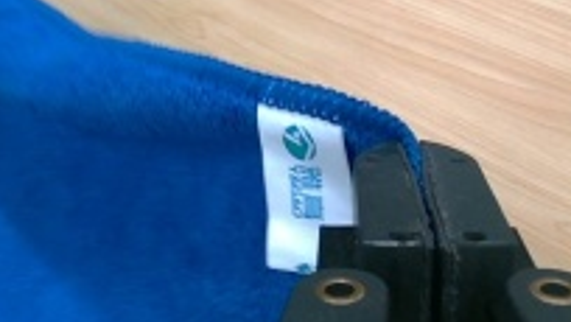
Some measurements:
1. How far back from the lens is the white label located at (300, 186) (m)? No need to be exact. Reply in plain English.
It's roughly 0.15 meters from the lens.
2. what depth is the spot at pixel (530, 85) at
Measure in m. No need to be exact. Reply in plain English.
About 0.33 meters from the camera.
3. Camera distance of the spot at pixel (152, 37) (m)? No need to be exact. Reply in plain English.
0.39 meters, roughly.
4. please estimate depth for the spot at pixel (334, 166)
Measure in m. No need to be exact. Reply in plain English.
About 0.14 meters.
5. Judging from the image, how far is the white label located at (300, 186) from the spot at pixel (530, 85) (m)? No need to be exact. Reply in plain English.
approx 0.24 meters
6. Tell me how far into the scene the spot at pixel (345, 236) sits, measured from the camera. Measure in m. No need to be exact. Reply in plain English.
I'd say 0.09 meters.
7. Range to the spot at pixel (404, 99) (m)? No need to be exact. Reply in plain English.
Around 0.34 meters.
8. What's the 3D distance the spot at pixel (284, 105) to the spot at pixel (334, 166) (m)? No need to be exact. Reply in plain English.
Estimated: 0.02 meters.
